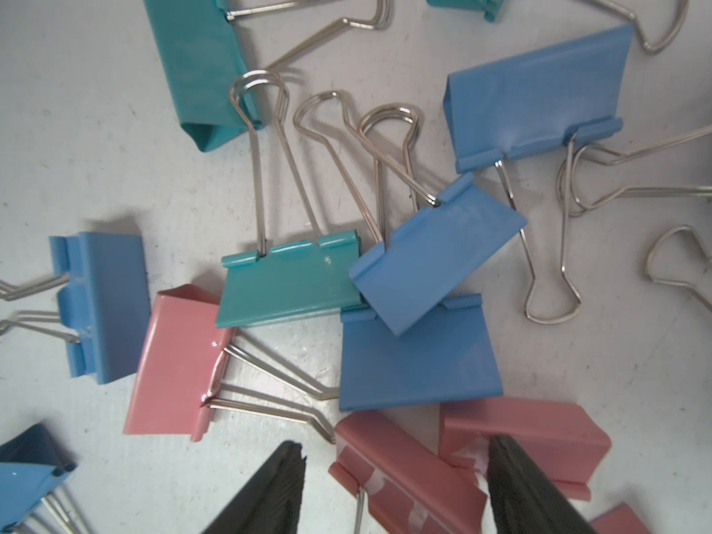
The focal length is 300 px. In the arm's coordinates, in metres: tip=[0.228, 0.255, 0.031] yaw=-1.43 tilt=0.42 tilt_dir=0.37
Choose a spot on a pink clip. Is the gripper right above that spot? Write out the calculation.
Pink clip: at (408, 485)
Spot straight below the gripper: (389, 449)
Gap right in the picture ≈ 0.007 m
Gap up in the picture ≈ -0.007 m
Picture right, in the arm's axes = (cos(yaw), sin(yaw)) = (cos(-1.43), sin(-1.43)) = (0.140, -0.990)
Picture up, in the arm's axes = (-sin(yaw), cos(yaw)) = (0.990, 0.140)
Move = gap right × picture right + gap up × picture up = 0.007 × (0.140, -0.990) + (-0.007) × (0.990, 0.140) = (-0.006, -0.008) m
New position = tip + move = (0.228, 0.255) + (-0.006, -0.008) = (0.222, 0.247) m
Length of the move = √((-0.006)² + (-0.008)²) = 0.010 m
Lined up (within 0.02 m)? 0.010 < 0.02, so yes
